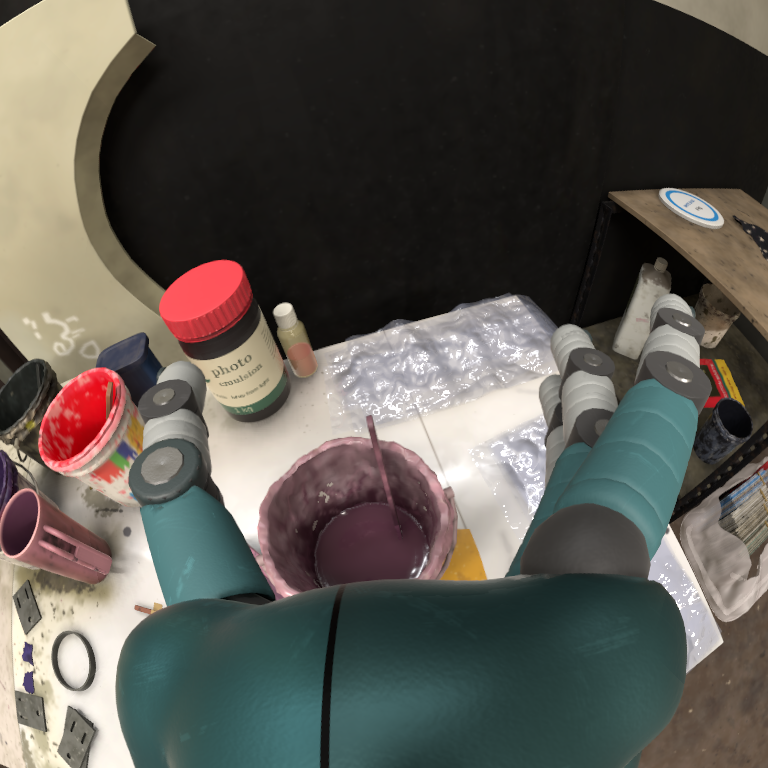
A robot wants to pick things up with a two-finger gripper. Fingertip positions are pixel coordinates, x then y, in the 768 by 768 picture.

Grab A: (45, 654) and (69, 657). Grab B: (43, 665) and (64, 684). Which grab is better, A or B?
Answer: A

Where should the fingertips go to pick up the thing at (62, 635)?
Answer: [[65, 692], [67, 625]]

